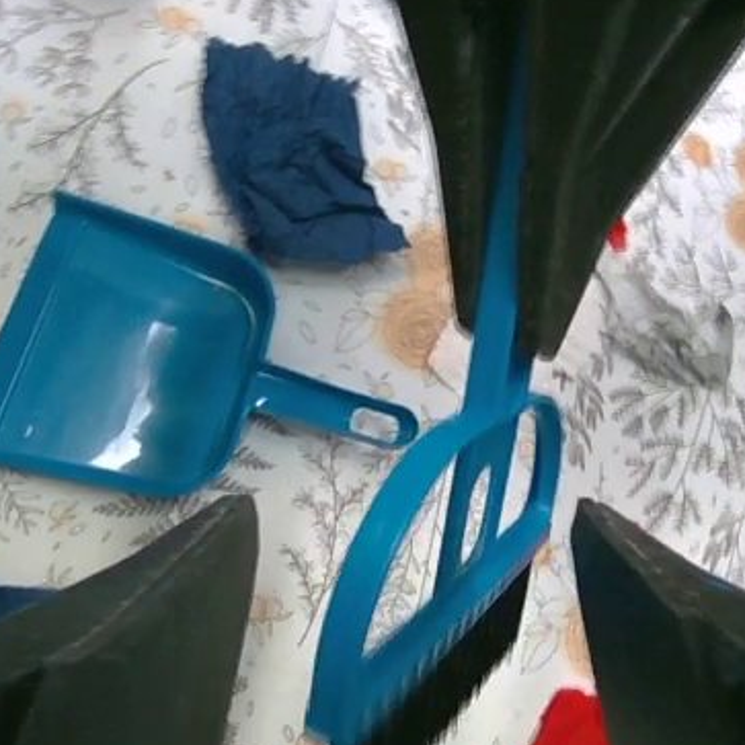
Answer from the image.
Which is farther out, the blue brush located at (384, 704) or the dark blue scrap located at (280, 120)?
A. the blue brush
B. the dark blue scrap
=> B. the dark blue scrap
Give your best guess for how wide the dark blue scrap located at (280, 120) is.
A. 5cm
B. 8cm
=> B. 8cm
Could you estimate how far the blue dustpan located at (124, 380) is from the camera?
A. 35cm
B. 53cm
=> A. 35cm
